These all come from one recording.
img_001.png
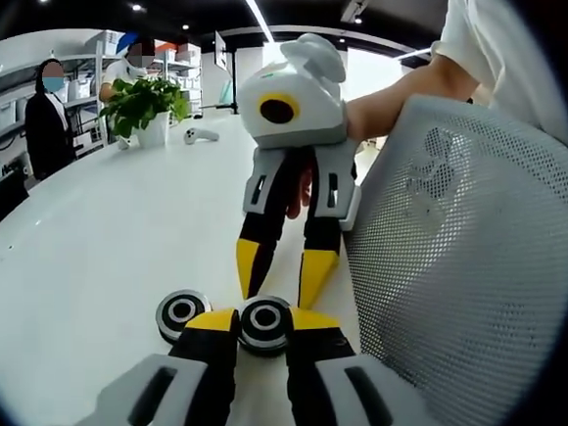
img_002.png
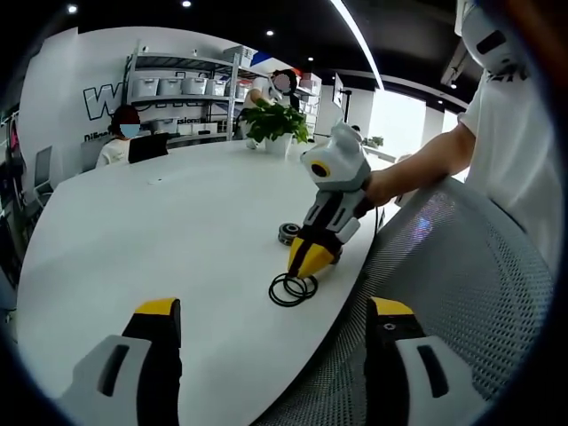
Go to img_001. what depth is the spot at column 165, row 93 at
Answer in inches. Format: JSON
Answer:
{"estimate_in": 22.5}
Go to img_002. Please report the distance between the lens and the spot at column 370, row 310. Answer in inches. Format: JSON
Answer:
{"estimate_in": 3.6}
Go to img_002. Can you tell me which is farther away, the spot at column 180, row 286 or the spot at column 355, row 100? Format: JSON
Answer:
{"estimate": "spot at column 355, row 100"}
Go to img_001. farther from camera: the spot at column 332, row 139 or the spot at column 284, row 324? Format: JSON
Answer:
{"estimate": "spot at column 332, row 139"}
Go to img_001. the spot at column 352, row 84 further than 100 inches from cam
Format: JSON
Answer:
{"estimate": true}
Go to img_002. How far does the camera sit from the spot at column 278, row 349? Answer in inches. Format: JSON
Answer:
{"estimate_in": 5.9}
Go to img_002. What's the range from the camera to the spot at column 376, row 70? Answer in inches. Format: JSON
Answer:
{"estimate_in": 112.8}
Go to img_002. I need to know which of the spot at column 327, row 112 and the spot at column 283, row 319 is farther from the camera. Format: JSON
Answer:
{"estimate": "spot at column 327, row 112"}
